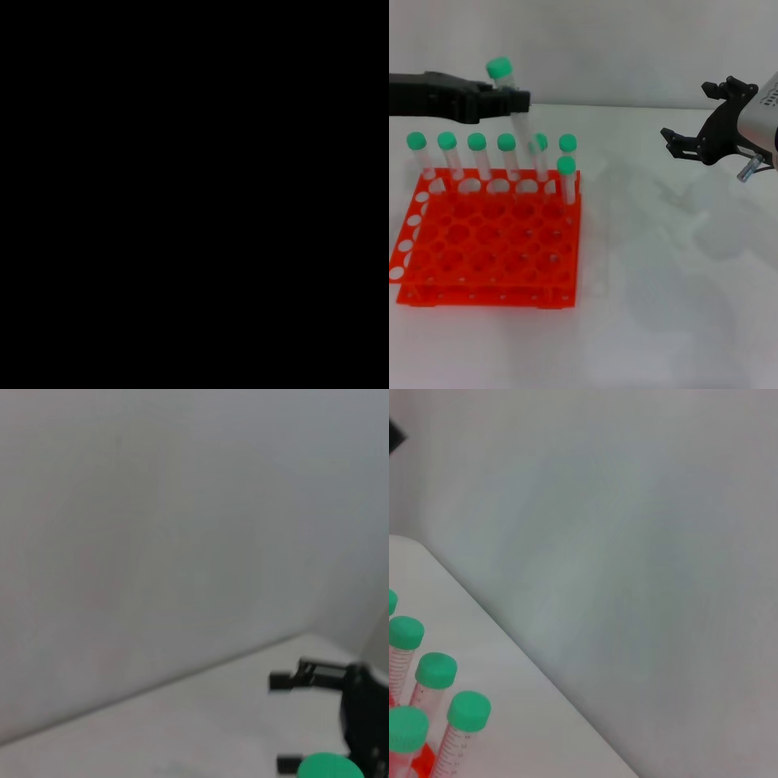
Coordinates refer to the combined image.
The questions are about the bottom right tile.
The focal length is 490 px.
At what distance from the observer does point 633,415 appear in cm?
45.3

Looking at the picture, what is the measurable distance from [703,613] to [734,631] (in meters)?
0.031

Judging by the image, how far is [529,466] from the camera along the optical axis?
0.555 meters

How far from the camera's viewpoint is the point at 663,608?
43.9 cm

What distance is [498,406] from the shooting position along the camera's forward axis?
589mm

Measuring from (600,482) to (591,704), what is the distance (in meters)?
0.226

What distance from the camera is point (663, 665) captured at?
44.2cm

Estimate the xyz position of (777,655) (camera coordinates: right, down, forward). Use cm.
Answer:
(14.6, 5.5, 37.0)

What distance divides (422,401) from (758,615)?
0.564 metres

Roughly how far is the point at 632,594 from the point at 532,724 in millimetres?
156

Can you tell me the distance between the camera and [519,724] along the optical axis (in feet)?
1.518

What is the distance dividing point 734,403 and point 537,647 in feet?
1.066

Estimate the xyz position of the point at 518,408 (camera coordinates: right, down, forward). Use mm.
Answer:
(-74, -200, 565)

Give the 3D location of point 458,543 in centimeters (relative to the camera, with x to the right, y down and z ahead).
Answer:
(-16.5, -5.3, 65.7)

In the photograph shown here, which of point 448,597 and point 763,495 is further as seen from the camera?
point 448,597

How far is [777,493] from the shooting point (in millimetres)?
363

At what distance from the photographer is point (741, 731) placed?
0.394 meters

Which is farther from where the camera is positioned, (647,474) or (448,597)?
(448,597)

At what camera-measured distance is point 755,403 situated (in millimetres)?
372

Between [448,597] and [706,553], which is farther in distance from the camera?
[448,597]

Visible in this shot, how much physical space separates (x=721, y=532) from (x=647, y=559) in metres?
0.077
